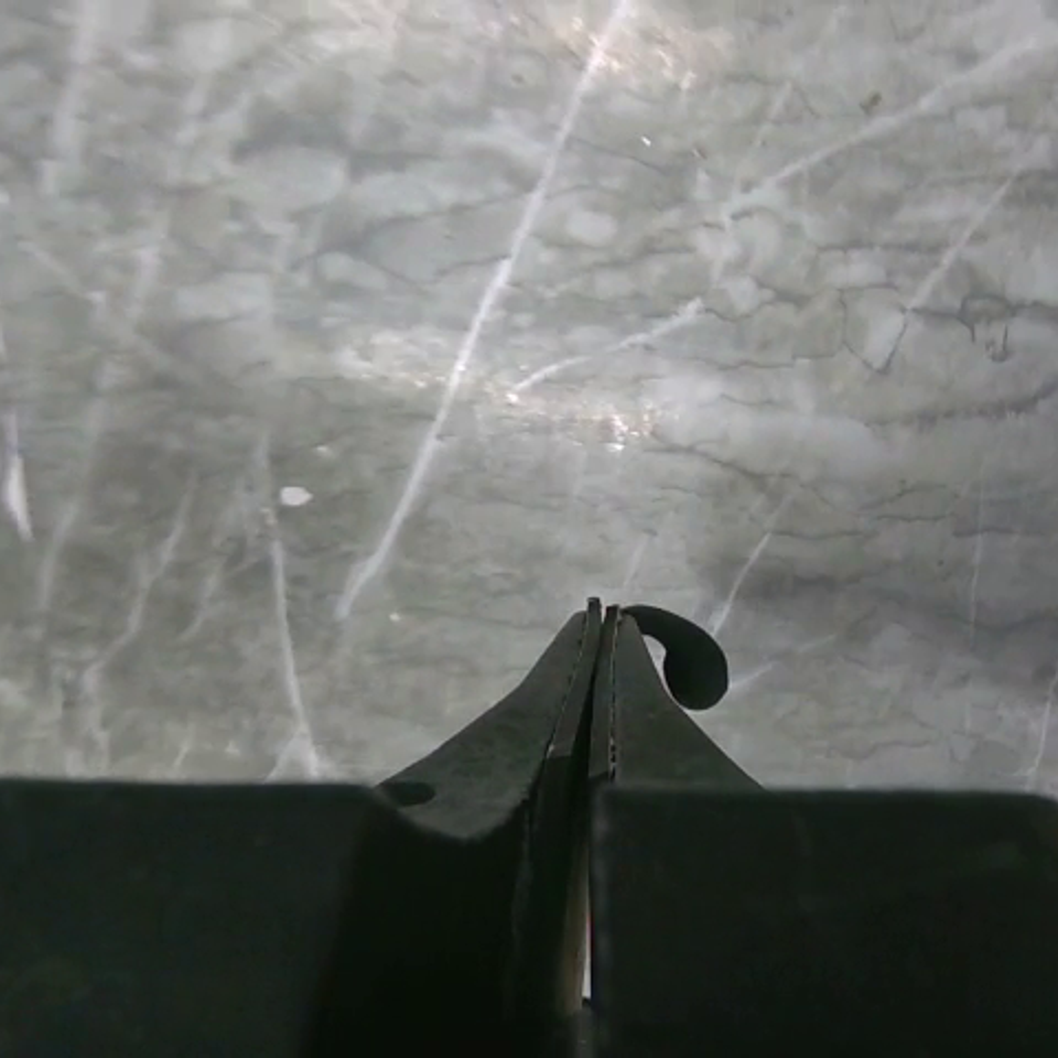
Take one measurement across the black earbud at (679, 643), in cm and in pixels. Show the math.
Real size ≈ 2.6 cm
Endpoints: (659, 609), (715, 704)
Size in pixels = √((715 − 659)² + (704 − 609)²) = 110 px
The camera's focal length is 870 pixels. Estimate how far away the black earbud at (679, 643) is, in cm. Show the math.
Distance from the camera = focal length × real size ÷ size in pixels = 870 × 2.6 ÷ 110 = 20.6 cm
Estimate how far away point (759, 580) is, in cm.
18.8
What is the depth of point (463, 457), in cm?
19.6
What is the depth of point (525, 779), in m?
0.079
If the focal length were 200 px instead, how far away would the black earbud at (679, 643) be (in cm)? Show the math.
Distance from the camera = focal length × real size ÷ size in pixels = 200 × 2.6 ÷ 110 = 4.7 cm
